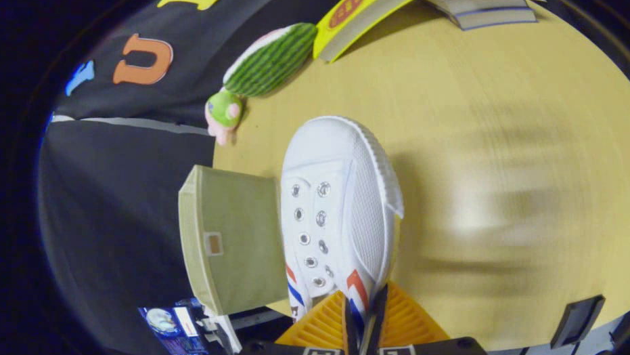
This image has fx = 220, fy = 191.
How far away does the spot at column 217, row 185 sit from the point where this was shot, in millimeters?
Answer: 364 mm
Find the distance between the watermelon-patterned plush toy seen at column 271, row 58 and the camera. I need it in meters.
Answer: 0.42 m
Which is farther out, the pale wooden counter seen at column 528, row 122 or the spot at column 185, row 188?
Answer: the spot at column 185, row 188
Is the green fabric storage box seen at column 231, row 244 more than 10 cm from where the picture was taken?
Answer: yes
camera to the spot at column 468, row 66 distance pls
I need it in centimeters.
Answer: 22 cm
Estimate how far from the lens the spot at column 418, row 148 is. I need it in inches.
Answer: 10 in
